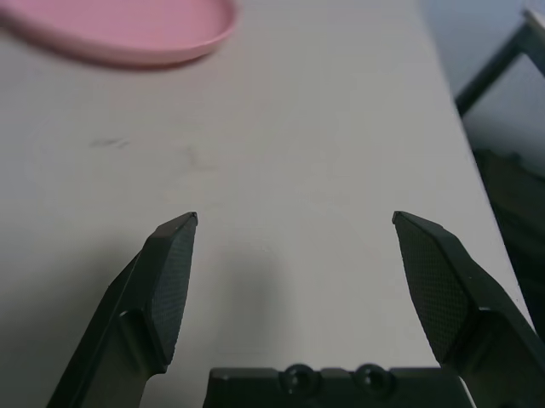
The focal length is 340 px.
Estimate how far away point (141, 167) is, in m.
0.191
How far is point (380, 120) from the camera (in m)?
0.313
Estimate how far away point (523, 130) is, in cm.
108.5
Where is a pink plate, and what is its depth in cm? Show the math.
Location: (119, 30)
Opposite edges: (20, 33), (229, 33)
Apparent span = 229 - 20 = 209 px
Physical span ≈ 15.0 cm
Depth = focal length * physical span / apparent span = 340 * 15.0 / 209 = 24.4 cm
